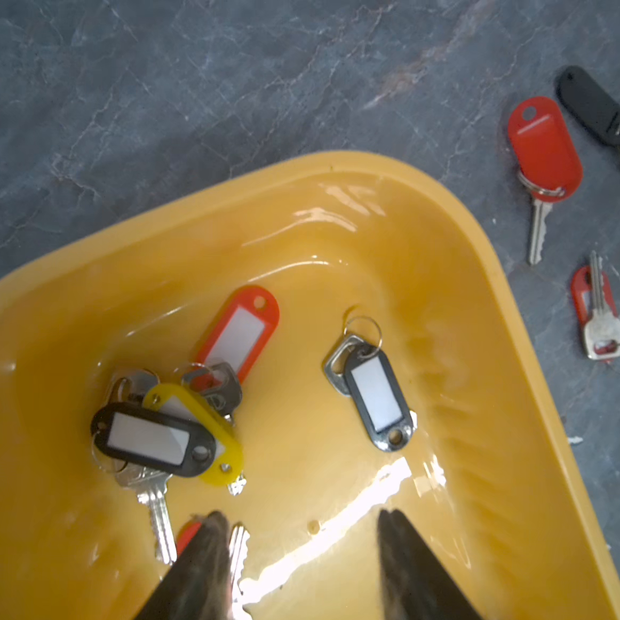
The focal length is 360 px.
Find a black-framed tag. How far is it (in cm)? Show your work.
Position in the image: (141, 436)
Opposite edges: (92, 422), (214, 457)
Span in pixels = sqrt((214 - 92)^2 + (457 - 422)^2) = 127 px
Actual span: about 4.9 cm
Distance from the camera = focal length * actual span / span in pixels = 360 * 4.9 / 127 = 13.9 cm
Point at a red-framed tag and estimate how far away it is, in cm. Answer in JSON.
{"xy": [536, 127], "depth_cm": 17.6}
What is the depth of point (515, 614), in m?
0.167
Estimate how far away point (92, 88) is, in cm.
15.0
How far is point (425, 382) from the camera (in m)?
0.163
